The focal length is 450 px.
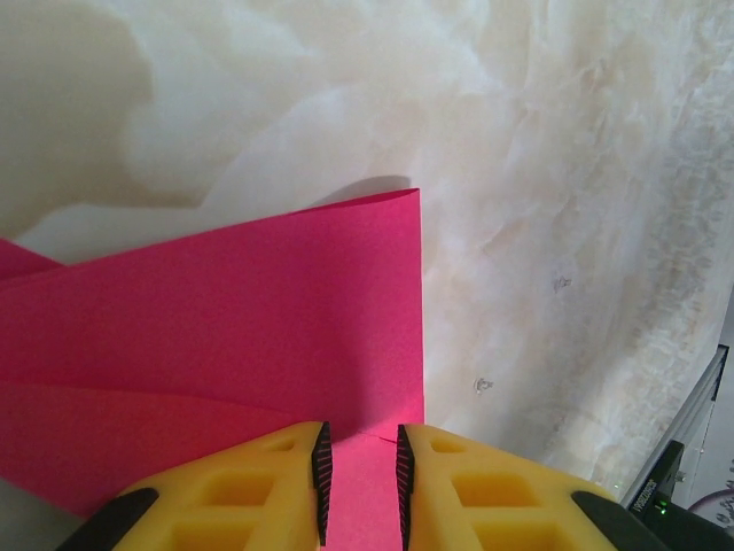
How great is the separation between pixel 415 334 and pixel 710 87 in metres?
0.251

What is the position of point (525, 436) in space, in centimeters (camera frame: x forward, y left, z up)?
(17.3, -6.4, -6.1)

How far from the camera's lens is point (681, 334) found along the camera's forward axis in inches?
13.58

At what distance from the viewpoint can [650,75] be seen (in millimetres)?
179

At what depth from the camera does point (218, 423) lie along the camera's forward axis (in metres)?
0.076

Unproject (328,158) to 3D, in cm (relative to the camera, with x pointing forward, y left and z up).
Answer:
(8.1, 0.6, 2.1)

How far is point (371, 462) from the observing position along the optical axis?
0.349ft

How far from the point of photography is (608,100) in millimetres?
156

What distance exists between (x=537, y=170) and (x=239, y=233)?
3.86 inches

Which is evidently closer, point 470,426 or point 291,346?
point 291,346

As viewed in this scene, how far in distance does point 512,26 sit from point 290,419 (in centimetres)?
10.4

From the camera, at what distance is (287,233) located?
0.251 feet

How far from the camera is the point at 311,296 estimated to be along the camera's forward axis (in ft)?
0.273

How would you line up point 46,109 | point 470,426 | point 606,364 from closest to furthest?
point 46,109 → point 470,426 → point 606,364

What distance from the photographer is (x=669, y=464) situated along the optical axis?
40.7 centimetres

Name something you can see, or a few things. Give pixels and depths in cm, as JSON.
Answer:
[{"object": "magenta paper sheet", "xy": [229, 321], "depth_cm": 7.3}]

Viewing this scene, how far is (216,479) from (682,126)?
0.264 meters

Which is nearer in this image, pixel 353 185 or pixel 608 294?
pixel 353 185
